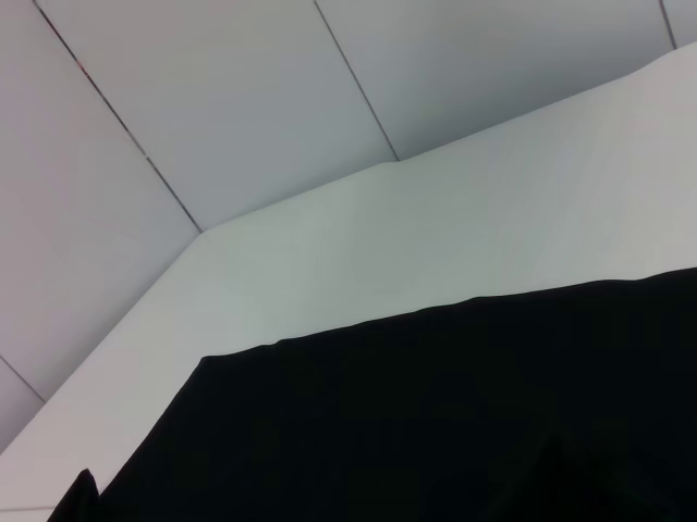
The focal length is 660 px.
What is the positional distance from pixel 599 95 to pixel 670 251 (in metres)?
0.349

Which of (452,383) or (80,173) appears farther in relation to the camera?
(80,173)

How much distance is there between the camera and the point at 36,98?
94.8 cm

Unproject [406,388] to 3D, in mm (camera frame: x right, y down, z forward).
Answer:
(39, 96, 503)

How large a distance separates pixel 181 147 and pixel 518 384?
29.99 inches

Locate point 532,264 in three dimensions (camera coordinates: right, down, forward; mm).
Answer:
(150, 2, 559)

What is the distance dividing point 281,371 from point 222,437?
8.1 cm

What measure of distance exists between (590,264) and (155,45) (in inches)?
28.01

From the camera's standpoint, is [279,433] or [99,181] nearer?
[279,433]

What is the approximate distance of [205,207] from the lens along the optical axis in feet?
3.644

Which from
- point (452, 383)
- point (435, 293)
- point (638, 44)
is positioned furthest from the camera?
point (638, 44)

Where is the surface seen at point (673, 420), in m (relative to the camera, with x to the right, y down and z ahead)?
(0.173, 0.086, 0.361)

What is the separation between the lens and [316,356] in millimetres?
614

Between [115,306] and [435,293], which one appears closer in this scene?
[435,293]

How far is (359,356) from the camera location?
57.6 centimetres

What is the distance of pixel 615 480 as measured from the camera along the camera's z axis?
0.342 metres

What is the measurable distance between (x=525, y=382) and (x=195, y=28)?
0.709 meters

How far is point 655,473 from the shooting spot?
0.338 meters

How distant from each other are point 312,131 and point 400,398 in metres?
0.563

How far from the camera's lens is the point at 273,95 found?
0.949 m

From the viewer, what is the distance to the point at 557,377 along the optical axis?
432 millimetres

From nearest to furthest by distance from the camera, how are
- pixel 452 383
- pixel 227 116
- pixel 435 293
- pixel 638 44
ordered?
pixel 452 383
pixel 435 293
pixel 638 44
pixel 227 116

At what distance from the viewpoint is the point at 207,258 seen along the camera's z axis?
1.030 meters
